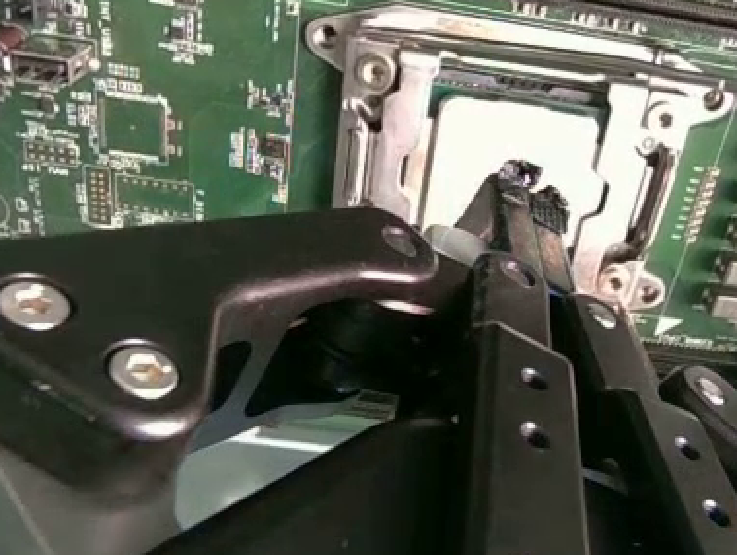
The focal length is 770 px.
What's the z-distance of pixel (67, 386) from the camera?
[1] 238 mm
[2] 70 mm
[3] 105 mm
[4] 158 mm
[2]

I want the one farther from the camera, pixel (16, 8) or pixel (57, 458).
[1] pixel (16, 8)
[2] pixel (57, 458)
[1]

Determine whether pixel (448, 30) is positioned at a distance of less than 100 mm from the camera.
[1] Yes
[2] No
[2]

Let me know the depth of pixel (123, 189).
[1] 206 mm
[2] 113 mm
[1]

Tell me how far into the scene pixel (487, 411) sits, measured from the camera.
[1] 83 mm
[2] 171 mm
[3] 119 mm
[1]

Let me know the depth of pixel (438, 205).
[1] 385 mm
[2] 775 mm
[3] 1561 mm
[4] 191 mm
[4]

